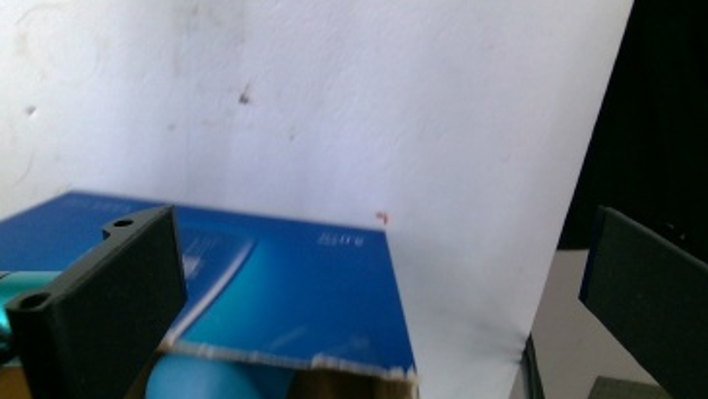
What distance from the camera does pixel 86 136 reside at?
0.305 m

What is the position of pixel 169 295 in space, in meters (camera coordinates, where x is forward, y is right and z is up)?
(0.090, -0.040, -0.021)

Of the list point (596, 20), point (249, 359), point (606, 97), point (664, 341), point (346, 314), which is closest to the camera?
point (664, 341)

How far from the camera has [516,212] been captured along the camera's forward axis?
33.4 cm

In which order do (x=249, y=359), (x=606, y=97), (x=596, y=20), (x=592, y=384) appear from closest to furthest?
(x=249, y=359)
(x=596, y=20)
(x=606, y=97)
(x=592, y=384)

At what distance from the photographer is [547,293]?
1.071m

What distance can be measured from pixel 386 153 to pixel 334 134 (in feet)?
0.136

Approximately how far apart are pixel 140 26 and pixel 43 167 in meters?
0.132

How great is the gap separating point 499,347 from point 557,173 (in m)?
0.162

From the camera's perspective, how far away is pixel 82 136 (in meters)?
0.305

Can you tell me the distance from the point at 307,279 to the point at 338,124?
0.122 meters

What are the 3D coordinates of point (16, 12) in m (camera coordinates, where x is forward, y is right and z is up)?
(0.279, -0.226, 0.125)

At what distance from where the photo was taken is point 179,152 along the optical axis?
310 mm

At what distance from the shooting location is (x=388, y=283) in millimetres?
251

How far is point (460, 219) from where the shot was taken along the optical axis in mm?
334

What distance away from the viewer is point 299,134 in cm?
30.9

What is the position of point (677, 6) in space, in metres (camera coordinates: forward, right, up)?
(0.318, 0.239, 0.142)

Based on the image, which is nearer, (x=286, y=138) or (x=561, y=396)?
(x=286, y=138)

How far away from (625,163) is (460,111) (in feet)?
0.509

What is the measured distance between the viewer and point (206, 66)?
0.293 metres

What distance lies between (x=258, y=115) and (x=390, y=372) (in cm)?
20.4

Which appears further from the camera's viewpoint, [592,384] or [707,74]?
[592,384]
